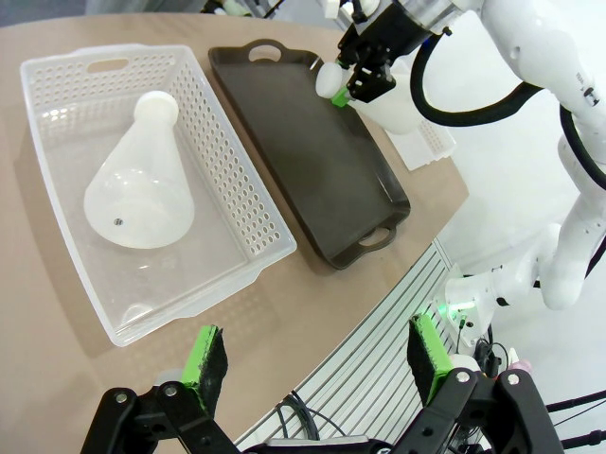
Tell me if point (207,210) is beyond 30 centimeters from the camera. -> yes
